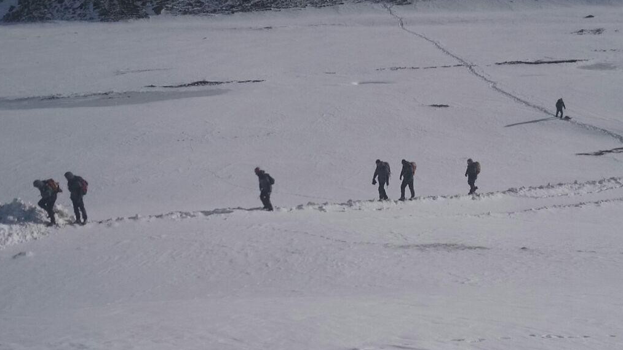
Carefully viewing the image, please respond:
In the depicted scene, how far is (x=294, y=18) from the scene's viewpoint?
52.0 metres

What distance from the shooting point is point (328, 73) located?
33900 mm

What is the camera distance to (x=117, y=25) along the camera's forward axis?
52671mm

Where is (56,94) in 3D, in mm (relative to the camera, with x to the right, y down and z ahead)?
(-12114, -3817, 31235)

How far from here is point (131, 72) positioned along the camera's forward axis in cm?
3570

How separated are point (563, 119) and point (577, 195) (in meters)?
9.30

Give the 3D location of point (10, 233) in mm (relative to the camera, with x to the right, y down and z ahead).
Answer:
(-5610, 1096, 12183)

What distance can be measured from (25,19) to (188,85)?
31.1m

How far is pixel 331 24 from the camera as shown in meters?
49.1

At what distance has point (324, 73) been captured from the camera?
33874 millimetres

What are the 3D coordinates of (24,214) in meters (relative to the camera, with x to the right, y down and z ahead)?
(-5.72, 0.79, 13.03)

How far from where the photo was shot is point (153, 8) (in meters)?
55.4

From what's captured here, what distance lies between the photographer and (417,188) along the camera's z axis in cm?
1752

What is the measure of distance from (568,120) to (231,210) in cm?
1615

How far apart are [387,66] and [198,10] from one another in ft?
80.5

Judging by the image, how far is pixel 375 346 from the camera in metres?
5.61

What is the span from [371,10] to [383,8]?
3.49 feet
